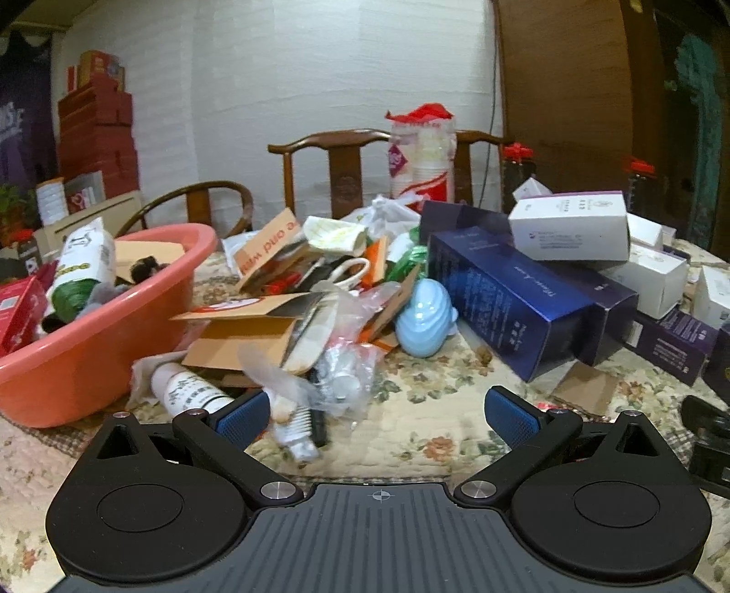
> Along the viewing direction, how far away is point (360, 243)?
approx. 37.8 cm
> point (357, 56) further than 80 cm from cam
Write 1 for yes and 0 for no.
1
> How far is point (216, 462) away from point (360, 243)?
approx. 32.9 cm
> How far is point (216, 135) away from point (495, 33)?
approx. 139.0 cm
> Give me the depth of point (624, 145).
approx. 68.5 cm
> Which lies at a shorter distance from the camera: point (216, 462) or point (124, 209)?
point (216, 462)
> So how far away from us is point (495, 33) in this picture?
approx. 115.3 cm
